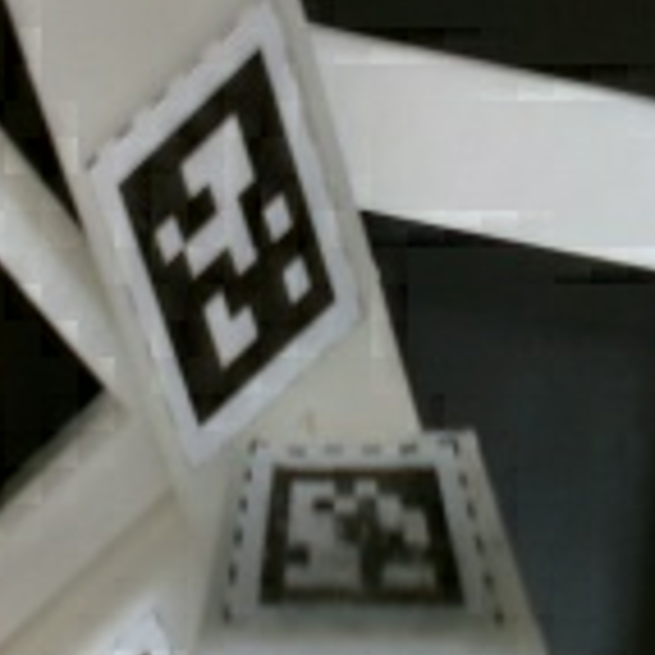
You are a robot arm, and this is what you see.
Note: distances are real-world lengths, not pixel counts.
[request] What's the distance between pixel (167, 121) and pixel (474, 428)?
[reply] 123 millimetres
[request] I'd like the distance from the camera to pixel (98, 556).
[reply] 119 millimetres
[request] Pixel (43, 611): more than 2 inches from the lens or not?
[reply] Yes
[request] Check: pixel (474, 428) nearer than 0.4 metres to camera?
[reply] Yes
